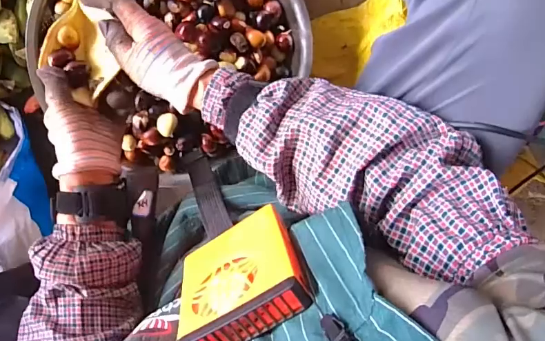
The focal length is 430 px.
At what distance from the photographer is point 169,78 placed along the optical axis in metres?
0.366

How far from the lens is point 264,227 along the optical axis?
30.6cm

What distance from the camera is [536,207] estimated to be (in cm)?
68.1

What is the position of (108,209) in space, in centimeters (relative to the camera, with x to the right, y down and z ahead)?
(-14.8, 3.5, 36.5)

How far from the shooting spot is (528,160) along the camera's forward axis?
0.486 metres

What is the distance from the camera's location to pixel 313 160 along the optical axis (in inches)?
12.67

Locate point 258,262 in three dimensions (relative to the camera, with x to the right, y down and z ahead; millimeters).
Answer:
(-8, 60, 273)

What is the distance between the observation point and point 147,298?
1.288 feet

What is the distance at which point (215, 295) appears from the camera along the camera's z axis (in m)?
0.274

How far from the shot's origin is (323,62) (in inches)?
23.58

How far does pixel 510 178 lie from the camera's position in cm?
47.8
